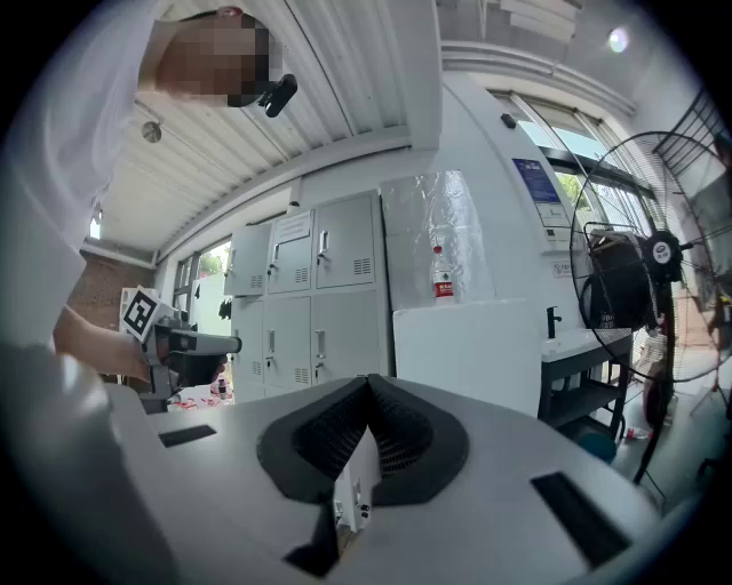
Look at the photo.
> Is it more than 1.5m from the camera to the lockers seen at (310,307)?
no
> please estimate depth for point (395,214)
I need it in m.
The z-distance from the camera to point (395,214) is 0.779m.
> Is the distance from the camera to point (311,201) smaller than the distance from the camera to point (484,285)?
no
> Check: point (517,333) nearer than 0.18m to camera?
no
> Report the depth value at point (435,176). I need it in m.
Relative to the camera, point (435,176) sits at a depth of 0.756m.
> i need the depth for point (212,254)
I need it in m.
The estimated depth of point (212,254) from the camera is 2.305m.
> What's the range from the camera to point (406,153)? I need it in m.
The photo places point (406,153) at a depth of 1.269m.
